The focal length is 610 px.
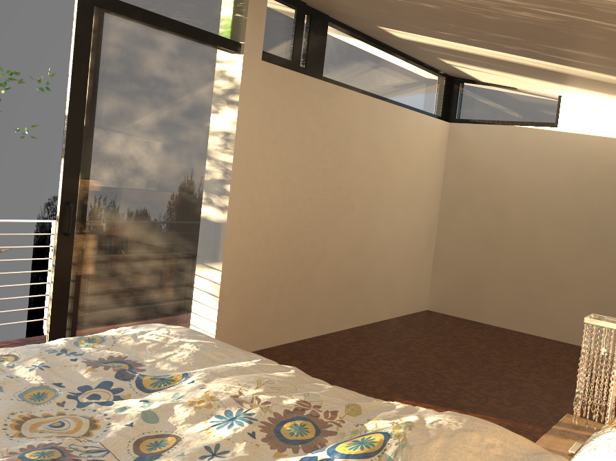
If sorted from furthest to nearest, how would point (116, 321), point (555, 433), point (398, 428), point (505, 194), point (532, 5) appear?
point (505, 194), point (116, 321), point (532, 5), point (555, 433), point (398, 428)

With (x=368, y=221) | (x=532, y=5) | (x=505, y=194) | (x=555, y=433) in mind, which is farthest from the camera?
(x=505, y=194)

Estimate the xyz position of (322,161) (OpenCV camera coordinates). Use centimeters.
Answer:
(11, -53, 463)

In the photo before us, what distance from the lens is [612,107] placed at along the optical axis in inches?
204

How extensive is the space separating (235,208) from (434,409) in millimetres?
1752

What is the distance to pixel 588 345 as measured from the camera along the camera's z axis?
2172 millimetres

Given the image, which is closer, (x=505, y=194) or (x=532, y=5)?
(x=532, y=5)

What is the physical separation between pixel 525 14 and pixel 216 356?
2.23 metres

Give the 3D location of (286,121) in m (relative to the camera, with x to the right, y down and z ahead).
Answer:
(-0.15, -0.76, 4.26)

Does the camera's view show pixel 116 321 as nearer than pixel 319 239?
Yes

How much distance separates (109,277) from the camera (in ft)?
11.2

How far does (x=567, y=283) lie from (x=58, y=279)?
14.0ft

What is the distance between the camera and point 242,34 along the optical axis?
12.7 feet

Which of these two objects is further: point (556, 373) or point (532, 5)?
point (556, 373)

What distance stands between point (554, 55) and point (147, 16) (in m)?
2.48

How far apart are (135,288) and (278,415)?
2.10 metres

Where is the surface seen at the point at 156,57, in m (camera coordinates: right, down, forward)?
(-0.83, -0.95, 3.42)

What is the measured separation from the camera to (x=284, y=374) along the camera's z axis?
6.58ft

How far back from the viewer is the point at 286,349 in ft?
14.6

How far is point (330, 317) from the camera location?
5.00 m

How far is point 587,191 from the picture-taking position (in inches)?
209

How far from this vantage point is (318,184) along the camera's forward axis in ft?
15.2

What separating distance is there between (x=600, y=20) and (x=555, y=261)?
3.21 meters
